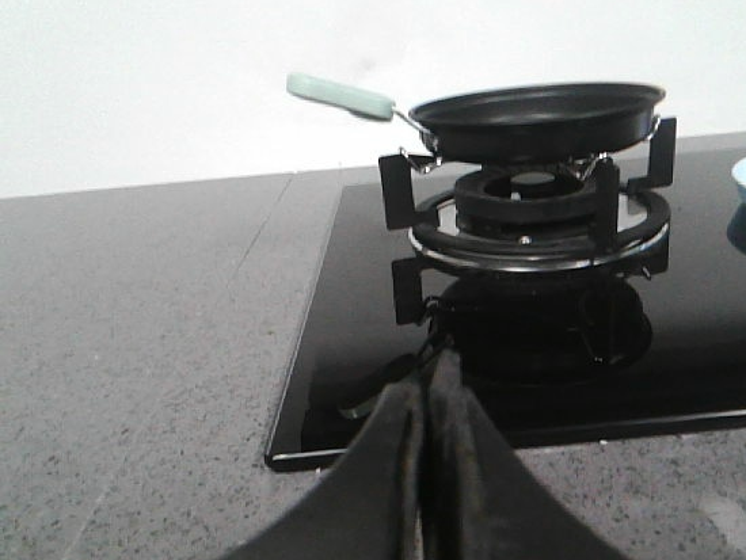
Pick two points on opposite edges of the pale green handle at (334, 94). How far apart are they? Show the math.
True span: about 6.4 cm
Opposite edges: (286, 81), (392, 110)
Span in the image = sqrt((392 - 286)^2 + (110 - 81)^2) = 110 px
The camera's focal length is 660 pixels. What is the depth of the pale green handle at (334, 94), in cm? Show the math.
Distance from the camera = focal length * true span / span in the image = 660 * 6.4 / 110 = 38.4 cm
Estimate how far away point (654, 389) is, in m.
0.274
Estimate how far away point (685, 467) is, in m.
0.235
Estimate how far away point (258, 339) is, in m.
0.357
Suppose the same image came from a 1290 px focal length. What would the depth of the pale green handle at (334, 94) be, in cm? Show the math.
Distance from the camera = focal length * true span / span in the image = 1290 * 6.4 / 110 = 75.1 cm
